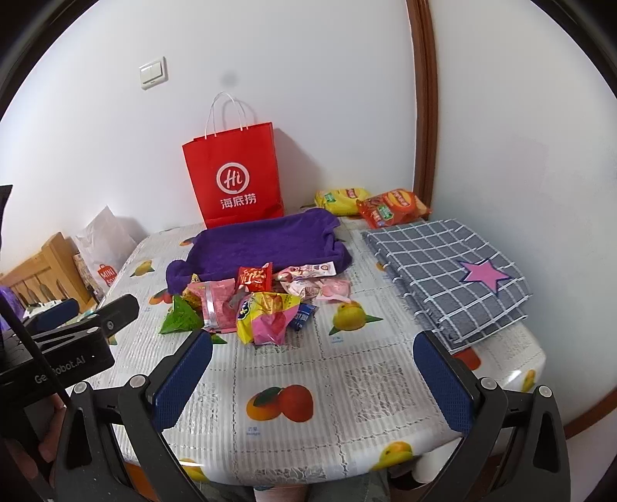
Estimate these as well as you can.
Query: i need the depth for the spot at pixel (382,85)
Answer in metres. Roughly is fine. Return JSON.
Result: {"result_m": 0.54}
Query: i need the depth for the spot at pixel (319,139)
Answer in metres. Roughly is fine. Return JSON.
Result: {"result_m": 0.63}
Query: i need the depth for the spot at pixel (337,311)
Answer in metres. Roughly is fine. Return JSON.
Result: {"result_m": 0.38}
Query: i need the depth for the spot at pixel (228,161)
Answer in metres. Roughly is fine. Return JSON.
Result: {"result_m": 0.52}
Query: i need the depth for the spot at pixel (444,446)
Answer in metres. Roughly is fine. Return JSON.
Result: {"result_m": 0.19}
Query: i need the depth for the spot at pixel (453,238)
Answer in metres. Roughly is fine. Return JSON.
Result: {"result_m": 0.48}
